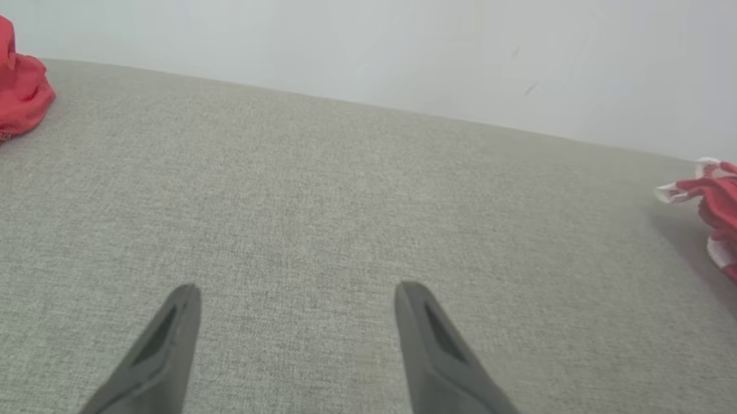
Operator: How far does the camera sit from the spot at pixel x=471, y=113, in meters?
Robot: It's about 0.629 meters away.
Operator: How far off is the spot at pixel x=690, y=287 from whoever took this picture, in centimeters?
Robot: 27.2 centimeters, roughly.
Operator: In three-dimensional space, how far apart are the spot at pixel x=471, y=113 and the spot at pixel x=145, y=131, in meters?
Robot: It comes to 0.427 meters.
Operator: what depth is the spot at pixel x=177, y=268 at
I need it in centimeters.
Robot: The depth is 19.7 centimeters.
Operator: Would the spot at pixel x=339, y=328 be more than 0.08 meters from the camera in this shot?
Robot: Yes
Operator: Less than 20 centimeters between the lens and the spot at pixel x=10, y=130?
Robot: No
